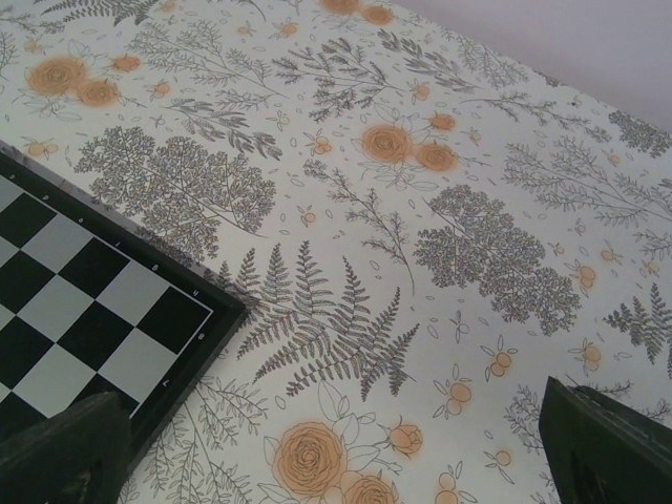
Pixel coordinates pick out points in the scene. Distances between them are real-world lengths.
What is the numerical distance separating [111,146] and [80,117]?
4.2cm

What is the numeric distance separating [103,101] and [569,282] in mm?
385

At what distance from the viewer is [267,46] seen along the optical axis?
1.333ft

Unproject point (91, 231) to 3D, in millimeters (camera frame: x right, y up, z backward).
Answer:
(-159, 13, -292)

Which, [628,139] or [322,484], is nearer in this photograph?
[322,484]

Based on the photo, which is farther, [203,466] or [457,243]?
[457,243]

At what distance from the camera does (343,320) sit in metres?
0.293

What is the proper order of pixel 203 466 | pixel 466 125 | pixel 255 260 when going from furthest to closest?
pixel 466 125 > pixel 255 260 > pixel 203 466

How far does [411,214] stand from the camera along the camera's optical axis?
1.097 ft

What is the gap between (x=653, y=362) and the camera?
0.966 ft

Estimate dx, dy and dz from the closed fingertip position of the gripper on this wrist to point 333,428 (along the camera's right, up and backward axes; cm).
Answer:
(-0.3, -6.9, -16.8)

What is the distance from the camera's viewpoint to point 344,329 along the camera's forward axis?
29.1 centimetres

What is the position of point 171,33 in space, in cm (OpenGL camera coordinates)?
(-14.9, 19.8, -40.6)

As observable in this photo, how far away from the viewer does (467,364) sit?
28.6 centimetres

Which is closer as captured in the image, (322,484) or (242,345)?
(322,484)

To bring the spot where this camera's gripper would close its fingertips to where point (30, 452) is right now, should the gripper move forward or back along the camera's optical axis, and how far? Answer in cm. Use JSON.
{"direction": "back", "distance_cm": 2.7}

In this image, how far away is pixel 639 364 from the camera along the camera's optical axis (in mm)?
293

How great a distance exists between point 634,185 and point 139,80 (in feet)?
1.369

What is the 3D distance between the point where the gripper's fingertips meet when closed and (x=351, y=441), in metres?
0.182

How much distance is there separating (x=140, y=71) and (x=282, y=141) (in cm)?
14.3

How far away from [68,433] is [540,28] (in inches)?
17.74

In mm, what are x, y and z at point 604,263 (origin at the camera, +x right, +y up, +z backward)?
(195, -8, -326)

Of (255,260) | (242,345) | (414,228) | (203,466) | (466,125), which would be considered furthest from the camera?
(466,125)

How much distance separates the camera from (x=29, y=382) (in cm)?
24.7

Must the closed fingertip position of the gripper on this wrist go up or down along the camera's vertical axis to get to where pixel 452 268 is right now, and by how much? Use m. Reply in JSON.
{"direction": "up", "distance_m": 0.023}

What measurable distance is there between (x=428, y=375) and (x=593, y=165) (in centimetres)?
23.1

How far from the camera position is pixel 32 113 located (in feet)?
1.161
